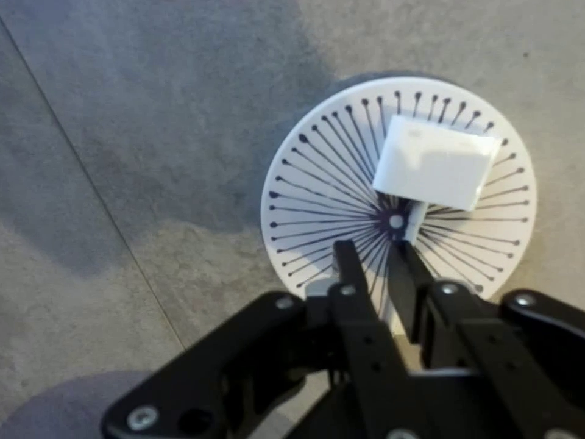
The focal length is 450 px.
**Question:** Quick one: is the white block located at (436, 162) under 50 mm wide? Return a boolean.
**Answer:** True

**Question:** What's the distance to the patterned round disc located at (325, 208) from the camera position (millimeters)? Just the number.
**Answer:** 168

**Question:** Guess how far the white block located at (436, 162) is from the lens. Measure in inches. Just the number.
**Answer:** 6.0

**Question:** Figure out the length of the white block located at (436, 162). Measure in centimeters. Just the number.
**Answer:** 3.7

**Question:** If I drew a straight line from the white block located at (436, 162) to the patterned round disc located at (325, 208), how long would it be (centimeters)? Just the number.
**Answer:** 4.3

